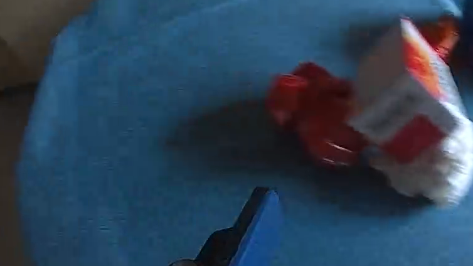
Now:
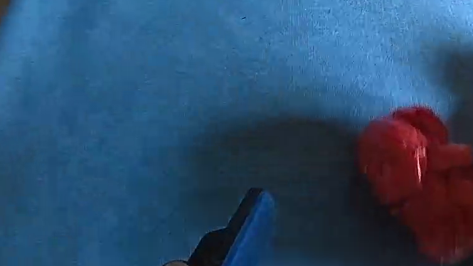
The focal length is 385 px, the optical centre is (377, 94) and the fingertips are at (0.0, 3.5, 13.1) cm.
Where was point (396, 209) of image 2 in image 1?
[311, 146]
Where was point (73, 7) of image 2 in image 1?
[78, 82]
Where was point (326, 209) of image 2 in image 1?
[278, 166]
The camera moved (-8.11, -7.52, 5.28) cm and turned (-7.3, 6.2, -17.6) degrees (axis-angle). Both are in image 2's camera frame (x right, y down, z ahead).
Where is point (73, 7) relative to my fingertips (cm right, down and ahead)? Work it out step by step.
Match in image 1: (78, 82)
Lens distortion: too large to triangulate
Depth ≈ 18.4 cm
Right of the camera ≈ -19.4 cm
Down from the camera ≈ -5.5 cm
From the fingertips = (right, down, depth) - fingertips = (-19.4, -5.5, 18.4) - (0.0, 3.5, 13.1) = (-19.4, -9.0, 5.3) cm
Between the fingers? no
